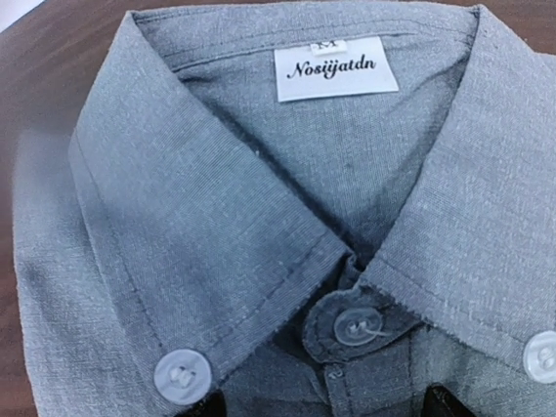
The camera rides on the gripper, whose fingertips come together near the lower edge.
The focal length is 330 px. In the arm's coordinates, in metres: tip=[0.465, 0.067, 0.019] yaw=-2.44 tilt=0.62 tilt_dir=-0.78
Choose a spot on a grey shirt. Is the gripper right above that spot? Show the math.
Grey shirt: pixel (483, 158)
Spot straight below the gripper: (322, 409)
Error right in the picture ≈ 0.051 m
Error up in the picture ≈ 0.074 m
Picture right, in the arm's axes = (cos(yaw), sin(yaw)) = (cos(-2.44), sin(-2.44)) = (-0.764, -0.645)
Picture up, in the arm's axes = (-sin(yaw), cos(yaw)) = (0.645, -0.764)
Move = error right * picture right + error up * picture up = 0.051 * (-0.764, -0.645) + 0.074 * (0.645, -0.764) = (0.009, -0.089) m
Target = tip + move = (0.465, 0.067) + (0.009, -0.089) = (0.474, -0.022) m
Length of the move = sqrt(0.009^2 + (-0.089)^2) = 0.089 m
Lined up (within 0.02 m)? 0.089 >= 0.02, so no
